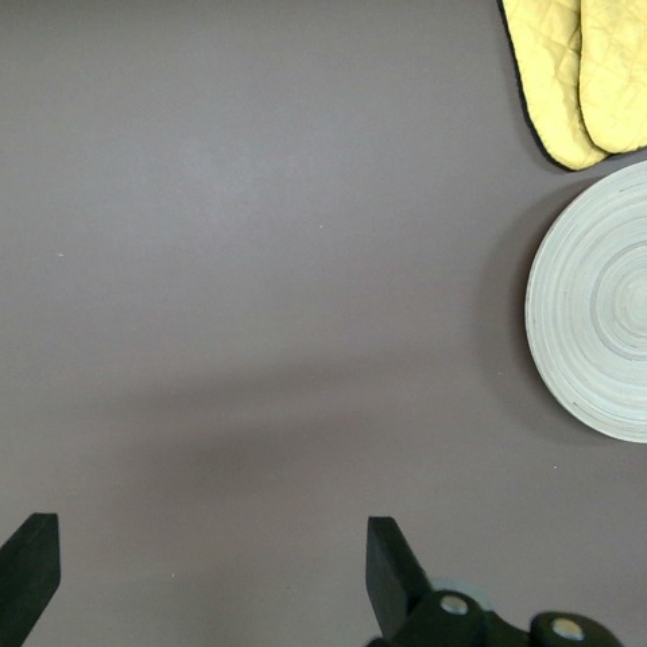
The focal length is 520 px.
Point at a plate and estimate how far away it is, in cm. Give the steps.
Position in the image: (601, 279)
Edges: (600, 181), (600, 430)
Size in the image = 430 - 181 = 249 px
True size ≈ 26.8 cm
Distance = focal length · true size / size in the image = 520 · 26.8 / 249 = 56.0 cm
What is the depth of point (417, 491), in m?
0.596
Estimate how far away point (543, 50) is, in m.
0.525
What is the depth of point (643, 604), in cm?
61.8
